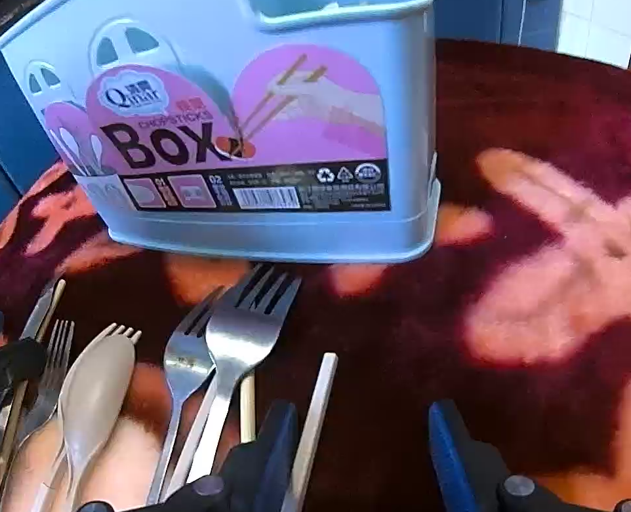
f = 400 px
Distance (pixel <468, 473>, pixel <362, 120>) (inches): 4.1
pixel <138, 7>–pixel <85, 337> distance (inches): 5.6
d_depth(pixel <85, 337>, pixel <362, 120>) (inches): 1.7
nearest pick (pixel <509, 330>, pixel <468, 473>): pixel <468, 473>
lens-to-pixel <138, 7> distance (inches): 4.0
